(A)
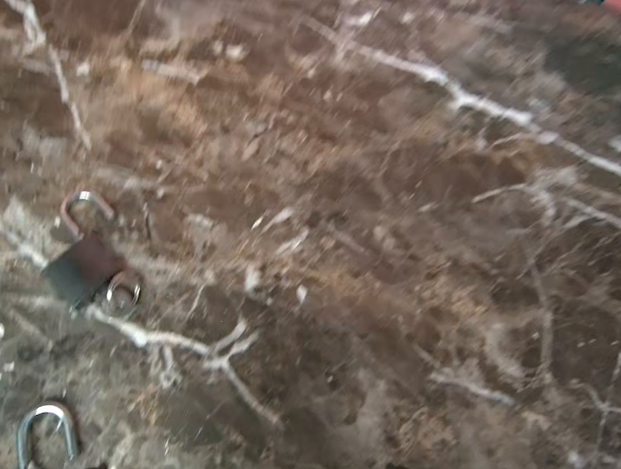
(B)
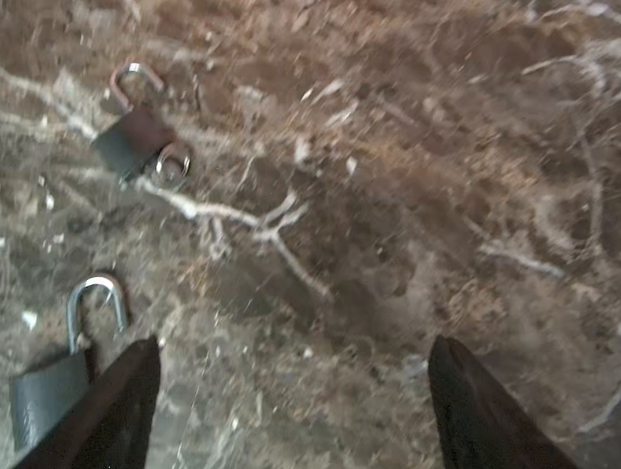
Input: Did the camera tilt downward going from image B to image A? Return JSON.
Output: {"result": "no"}
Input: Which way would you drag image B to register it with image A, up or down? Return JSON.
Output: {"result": "down"}
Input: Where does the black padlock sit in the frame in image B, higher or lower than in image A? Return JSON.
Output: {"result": "higher"}
